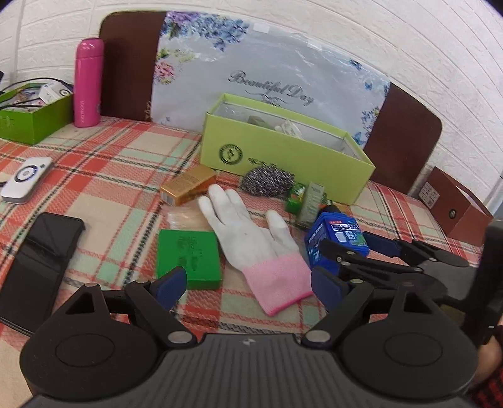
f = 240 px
The horizontal direction the pink flask must move in the image to reach the steel scourer is right.
Vertical direction in the photo, the pink flask to the light green box @ (283, 160): down.
Vertical direction of the steel scourer from the pink flask in the frame: down
Vertical direction in the photo, the gold box @ (189, 185) to the pink flask: up.
In this picture, the light green box @ (283, 160) is positioned, with respect to the gold box @ (189, 185), to the right.
